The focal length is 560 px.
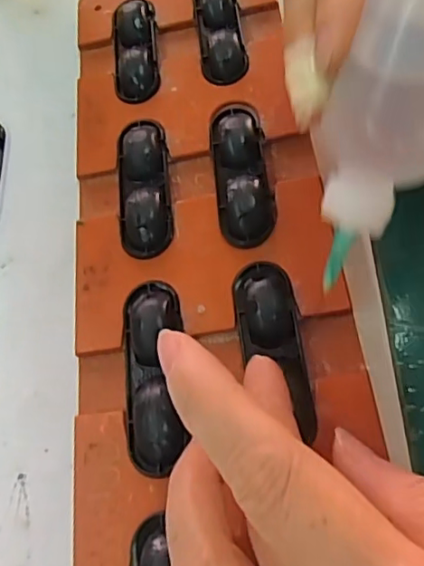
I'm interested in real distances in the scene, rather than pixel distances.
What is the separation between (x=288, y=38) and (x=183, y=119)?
7.9cm

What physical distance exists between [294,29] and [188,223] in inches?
3.34

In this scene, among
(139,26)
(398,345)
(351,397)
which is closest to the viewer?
(351,397)

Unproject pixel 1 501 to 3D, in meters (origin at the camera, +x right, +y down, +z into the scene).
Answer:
(-0.070, 0.070, 0.204)

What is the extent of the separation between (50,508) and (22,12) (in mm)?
233

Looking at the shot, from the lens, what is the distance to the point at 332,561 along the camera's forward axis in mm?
112

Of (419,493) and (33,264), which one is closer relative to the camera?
(419,493)

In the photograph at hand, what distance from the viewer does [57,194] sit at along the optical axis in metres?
0.235

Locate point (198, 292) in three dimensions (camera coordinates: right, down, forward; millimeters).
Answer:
(-5, 2, 206)

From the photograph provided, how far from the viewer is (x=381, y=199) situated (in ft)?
0.509

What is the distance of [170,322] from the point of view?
0.204 meters

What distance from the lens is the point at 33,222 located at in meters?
0.233

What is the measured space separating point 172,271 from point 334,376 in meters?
0.068

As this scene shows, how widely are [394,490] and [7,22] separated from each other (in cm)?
27.3

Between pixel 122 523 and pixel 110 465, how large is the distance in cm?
1.7

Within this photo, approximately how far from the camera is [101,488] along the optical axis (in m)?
0.192

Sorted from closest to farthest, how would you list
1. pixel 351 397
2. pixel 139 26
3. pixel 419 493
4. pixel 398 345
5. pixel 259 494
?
pixel 259 494
pixel 419 493
pixel 351 397
pixel 398 345
pixel 139 26

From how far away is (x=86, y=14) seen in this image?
259 millimetres

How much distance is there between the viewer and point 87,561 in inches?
7.36

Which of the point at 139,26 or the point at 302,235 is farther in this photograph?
the point at 139,26

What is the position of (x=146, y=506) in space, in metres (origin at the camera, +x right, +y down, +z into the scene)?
(-0.020, 0.067, 0.188)

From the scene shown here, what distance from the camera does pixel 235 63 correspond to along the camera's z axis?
23.2cm

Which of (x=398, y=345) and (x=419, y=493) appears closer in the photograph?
(x=419, y=493)
